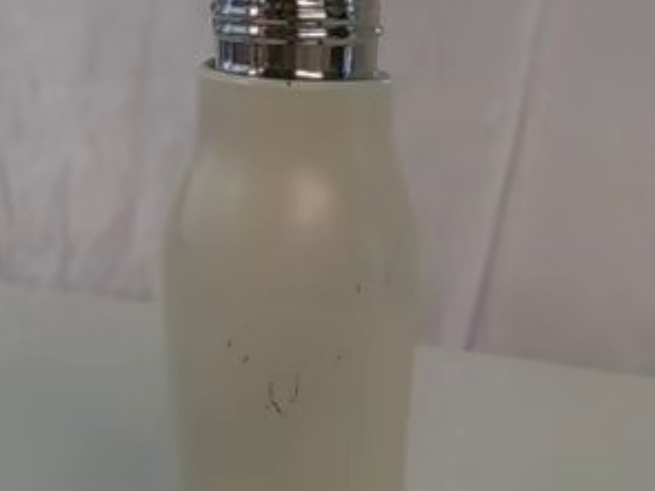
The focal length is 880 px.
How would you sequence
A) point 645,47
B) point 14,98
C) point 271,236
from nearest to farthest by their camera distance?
point 271,236 < point 645,47 < point 14,98

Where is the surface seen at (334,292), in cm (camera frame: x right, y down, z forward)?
(0.2, 1.0, 17.8)

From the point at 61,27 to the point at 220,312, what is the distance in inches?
21.06

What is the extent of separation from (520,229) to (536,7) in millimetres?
142

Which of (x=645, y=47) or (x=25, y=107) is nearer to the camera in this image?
(x=645, y=47)

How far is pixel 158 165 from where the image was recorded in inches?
26.21

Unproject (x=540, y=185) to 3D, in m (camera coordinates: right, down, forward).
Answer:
(0.141, -0.039, 0.572)

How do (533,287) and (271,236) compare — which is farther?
(533,287)

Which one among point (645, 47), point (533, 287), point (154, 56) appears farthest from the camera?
point (154, 56)

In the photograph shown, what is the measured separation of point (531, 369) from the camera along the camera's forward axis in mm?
538

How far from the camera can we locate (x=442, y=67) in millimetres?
572

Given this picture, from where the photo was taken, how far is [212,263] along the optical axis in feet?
0.580

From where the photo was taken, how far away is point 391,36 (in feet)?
1.897

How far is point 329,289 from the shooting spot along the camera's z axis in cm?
17.7

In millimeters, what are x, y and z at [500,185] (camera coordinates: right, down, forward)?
(116, -40, 579)

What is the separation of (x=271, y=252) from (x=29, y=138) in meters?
0.563

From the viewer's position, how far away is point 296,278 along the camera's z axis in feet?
0.575

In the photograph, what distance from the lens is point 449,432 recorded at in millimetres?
460

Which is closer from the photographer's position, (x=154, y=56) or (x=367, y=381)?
(x=367, y=381)

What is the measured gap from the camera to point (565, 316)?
591mm

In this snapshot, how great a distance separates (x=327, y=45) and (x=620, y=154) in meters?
0.422

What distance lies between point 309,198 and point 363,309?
1.02 inches

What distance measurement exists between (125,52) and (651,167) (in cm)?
37.2
